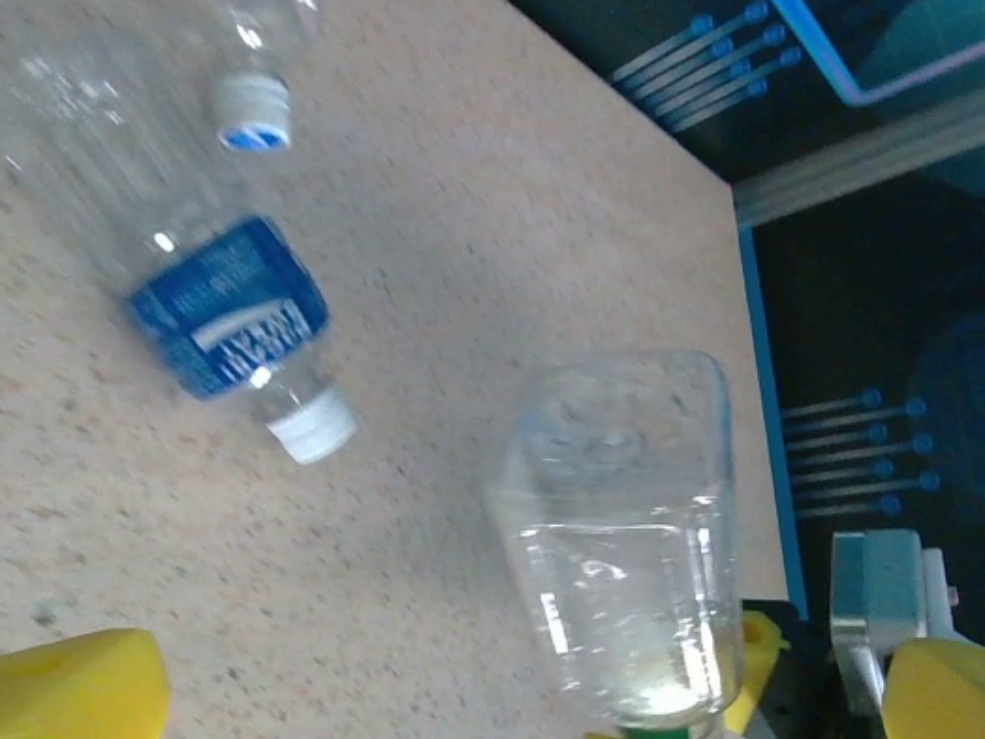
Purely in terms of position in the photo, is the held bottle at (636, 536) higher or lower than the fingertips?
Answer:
higher
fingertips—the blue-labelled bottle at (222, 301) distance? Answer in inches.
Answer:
8.1 inches
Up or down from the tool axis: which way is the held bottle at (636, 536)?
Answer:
down
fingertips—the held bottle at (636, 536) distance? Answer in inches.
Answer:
3.1 inches
